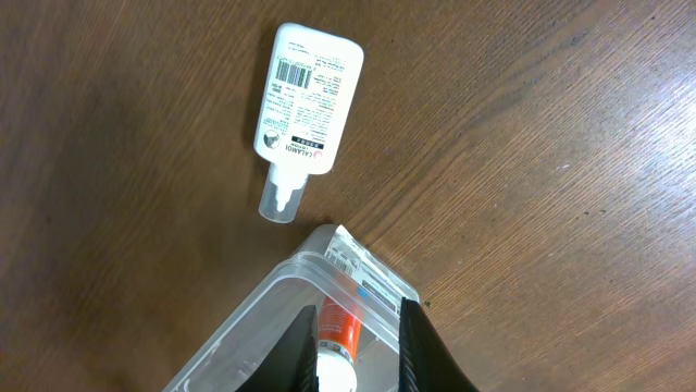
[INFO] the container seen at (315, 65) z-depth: 235 millimetres
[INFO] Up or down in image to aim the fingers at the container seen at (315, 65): up
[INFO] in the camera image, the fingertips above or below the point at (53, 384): above
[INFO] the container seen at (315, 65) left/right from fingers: left by 20 millimetres
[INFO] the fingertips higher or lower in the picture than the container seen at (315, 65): lower
